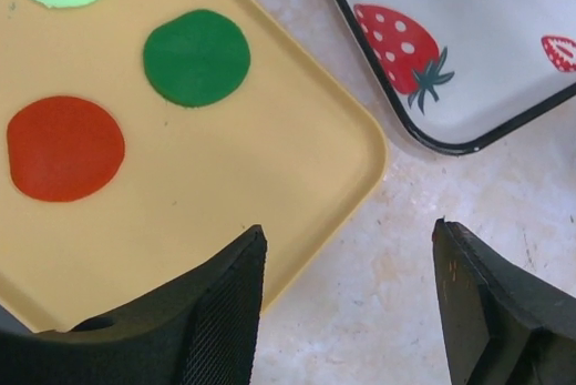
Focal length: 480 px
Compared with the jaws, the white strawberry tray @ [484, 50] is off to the right.
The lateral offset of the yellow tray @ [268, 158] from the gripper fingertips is 56 millimetres left.
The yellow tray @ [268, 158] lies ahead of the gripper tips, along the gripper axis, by 122 millimetres.
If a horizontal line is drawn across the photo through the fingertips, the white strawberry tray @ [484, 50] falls above it.
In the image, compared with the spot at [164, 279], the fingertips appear higher.
